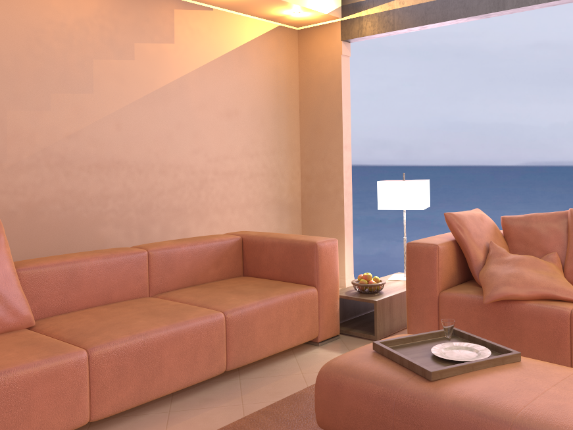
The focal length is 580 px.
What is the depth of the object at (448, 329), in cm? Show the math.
Edge pixels: (448, 318), (448, 339)
Actual span ≈ 9.4 cm
Apparent span = 339 - 318 = 21 px
Distance = focal length × actual span / apparent span = 580 × 9.4 / 21 = 259.6 cm
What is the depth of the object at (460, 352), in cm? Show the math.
Edge pixels: (430, 349), (491, 353)
Actual span ≈ 24.7 cm
Apparent span = √((491 - 430)² + (353 - 349)²) = 61 px
Distance = focal length × actual span / apparent span = 580 × 24.7 / 61 = 234.9 cm
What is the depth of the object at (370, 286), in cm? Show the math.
Edge pixels: (351, 283), (385, 284)
Actual span ≈ 23.2 cm
Apparent span = √((385 - 351)² + (284 - 283)²) = 34 px
Distance = focal length × actual span / apparent span = 580 × 23.2 / 34 = 395.8 cm
